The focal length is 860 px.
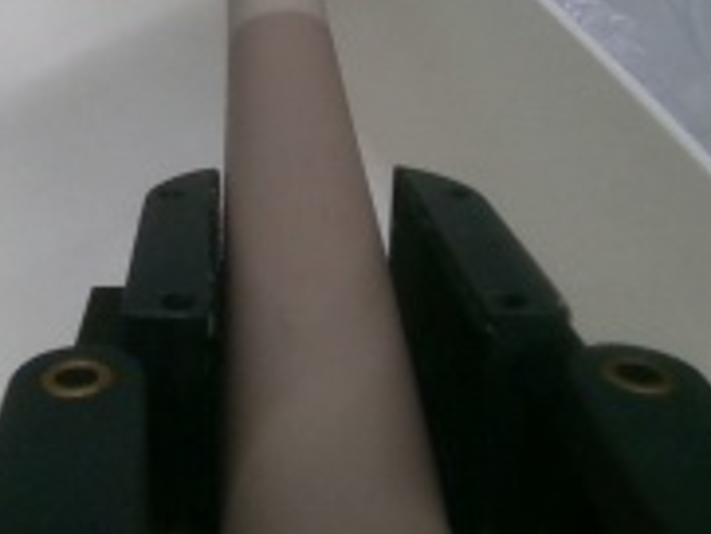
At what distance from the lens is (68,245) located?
25.1 cm

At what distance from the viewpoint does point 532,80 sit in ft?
0.679

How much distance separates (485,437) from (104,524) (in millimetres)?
35

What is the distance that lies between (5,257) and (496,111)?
148mm

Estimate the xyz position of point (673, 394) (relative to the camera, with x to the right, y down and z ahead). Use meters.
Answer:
(0.025, 0.010, 0.073)

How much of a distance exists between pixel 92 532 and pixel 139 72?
0.821 feet

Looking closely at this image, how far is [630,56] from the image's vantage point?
0.319 m

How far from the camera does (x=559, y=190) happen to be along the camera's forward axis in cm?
21.8

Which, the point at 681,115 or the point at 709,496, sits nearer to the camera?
the point at 709,496

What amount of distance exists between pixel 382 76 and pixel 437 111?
0.076ft

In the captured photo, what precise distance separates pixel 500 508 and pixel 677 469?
19 millimetres

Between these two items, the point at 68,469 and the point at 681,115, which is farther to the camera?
the point at 681,115

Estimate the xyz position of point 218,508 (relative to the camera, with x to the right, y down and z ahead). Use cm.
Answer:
(-1.2, 2.1, 7.5)

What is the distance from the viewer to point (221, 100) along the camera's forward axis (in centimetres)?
28.1

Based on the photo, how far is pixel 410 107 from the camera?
0.252 meters

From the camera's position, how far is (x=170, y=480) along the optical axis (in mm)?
74

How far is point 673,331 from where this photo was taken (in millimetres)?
202

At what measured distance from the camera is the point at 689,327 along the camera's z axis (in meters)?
0.197

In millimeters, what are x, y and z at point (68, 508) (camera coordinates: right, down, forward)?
(-19, 16, 55)
